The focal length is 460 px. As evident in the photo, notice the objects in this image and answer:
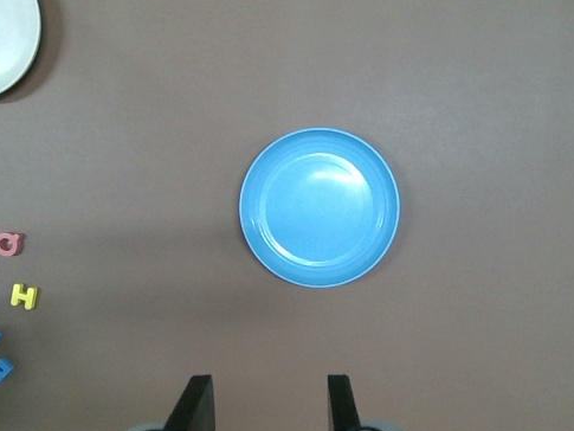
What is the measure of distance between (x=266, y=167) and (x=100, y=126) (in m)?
0.228

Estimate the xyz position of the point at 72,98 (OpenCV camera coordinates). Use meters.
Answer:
(-0.279, -0.152, 0.606)

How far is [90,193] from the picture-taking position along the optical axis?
24.22 inches

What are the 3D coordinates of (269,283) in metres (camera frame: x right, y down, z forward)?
(-0.023, 0.090, 0.604)

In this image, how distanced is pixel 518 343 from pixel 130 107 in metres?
0.592

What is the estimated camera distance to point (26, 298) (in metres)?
0.628

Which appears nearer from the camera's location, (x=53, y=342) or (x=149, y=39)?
(x=149, y=39)

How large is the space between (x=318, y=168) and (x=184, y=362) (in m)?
0.321

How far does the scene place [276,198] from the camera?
1.920ft

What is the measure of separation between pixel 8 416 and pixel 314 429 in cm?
44.0

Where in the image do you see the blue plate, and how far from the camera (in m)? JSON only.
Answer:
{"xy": [320, 207], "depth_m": 0.583}

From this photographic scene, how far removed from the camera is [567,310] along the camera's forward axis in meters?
0.573

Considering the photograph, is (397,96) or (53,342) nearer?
(397,96)

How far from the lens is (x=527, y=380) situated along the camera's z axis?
58.5 centimetres

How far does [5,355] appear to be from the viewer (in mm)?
648

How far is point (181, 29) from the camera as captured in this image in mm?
586

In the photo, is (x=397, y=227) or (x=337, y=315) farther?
(x=337, y=315)

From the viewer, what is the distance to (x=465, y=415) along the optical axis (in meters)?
0.597
